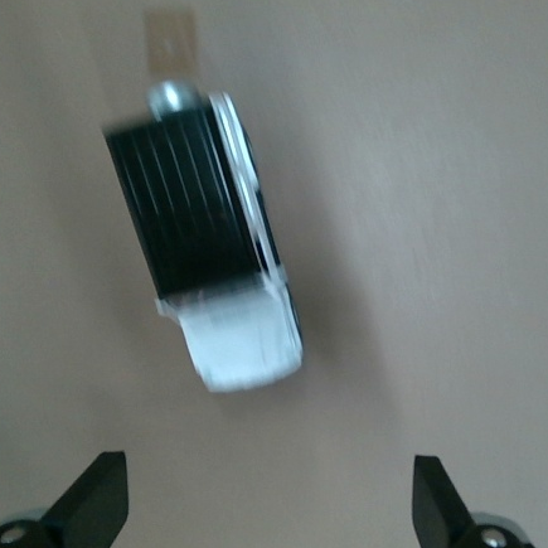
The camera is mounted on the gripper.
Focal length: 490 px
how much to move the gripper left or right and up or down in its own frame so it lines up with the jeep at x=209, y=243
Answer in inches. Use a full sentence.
The sideways and vertical offset from the gripper's axis to the jeep at x=209, y=243 is 1.0 in left and 2.9 in up.

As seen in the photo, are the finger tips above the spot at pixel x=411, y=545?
Yes.

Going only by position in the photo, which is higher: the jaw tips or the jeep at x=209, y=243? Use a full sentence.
The jeep at x=209, y=243 is higher in the photo.

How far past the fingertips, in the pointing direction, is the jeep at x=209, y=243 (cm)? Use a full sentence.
The approach-axis offset between the TCP and the jeep at x=209, y=243 is 2.9 cm.

